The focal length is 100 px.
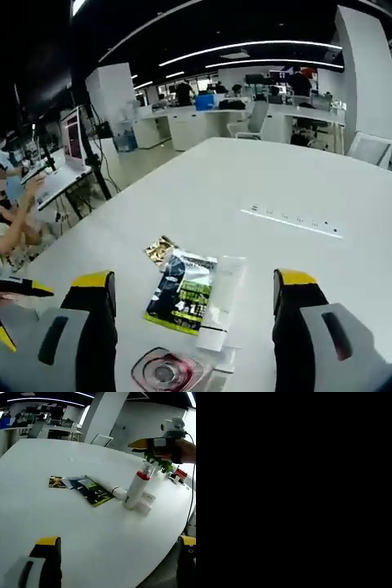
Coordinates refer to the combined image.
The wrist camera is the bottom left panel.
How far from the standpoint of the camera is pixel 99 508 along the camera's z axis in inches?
11.88

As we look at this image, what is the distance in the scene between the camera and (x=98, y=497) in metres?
0.338

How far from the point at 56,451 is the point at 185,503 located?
0.982 meters

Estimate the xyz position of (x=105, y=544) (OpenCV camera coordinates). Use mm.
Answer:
(13, 122, 208)

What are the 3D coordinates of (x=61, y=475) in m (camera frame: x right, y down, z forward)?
(-0.151, -0.058, 0.393)

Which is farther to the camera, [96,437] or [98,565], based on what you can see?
[96,437]

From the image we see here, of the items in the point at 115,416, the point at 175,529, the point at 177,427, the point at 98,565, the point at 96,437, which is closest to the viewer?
the point at 98,565

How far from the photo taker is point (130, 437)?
2853 mm

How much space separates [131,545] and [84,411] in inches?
277.59

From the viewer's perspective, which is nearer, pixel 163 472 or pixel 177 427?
pixel 177 427

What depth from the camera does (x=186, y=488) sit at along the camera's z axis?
3.402ft

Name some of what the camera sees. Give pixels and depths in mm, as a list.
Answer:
- red collar [143,475]: 272 mm

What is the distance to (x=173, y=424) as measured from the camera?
191 millimetres

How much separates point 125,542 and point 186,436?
274.0 centimetres

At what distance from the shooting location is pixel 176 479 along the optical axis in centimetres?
107.1

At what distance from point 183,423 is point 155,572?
421 mm

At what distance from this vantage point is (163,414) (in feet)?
5.985

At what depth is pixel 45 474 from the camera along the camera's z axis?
0.369m
